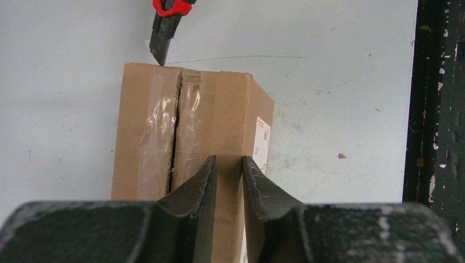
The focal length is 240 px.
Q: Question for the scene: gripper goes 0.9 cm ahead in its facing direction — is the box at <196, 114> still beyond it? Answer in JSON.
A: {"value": true}
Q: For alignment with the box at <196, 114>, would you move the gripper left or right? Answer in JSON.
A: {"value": "left"}
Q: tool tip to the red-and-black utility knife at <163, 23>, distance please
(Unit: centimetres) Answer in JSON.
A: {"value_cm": 10.8}
